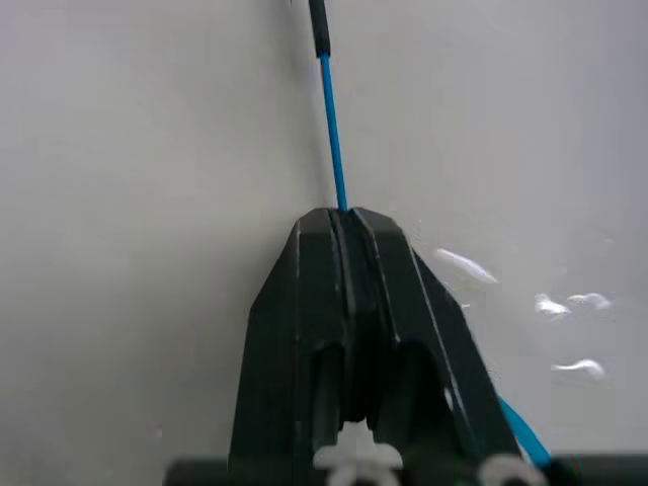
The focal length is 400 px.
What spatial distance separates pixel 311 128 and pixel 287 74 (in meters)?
0.015

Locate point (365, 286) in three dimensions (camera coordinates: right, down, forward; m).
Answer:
(0.007, 0.008, 0.066)

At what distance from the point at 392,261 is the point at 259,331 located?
0.025 meters

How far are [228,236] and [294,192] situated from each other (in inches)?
0.75

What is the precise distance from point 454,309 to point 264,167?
0.186 ft

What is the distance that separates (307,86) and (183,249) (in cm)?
5.0

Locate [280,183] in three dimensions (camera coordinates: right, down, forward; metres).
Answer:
(-0.010, -0.014, 0.098)

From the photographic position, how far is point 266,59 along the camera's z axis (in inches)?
3.91

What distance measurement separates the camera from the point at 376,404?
0.212 ft

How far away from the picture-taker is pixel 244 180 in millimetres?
97

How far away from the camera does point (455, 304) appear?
0.214 feet

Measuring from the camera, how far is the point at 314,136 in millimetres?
99

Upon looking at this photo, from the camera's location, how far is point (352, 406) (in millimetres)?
66

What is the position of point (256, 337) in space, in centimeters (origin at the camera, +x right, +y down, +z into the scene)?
(-1.0, 1.5, 6.2)

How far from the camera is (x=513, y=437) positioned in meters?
0.062

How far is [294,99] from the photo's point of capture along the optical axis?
0.099 m

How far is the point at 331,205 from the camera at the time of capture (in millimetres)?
99
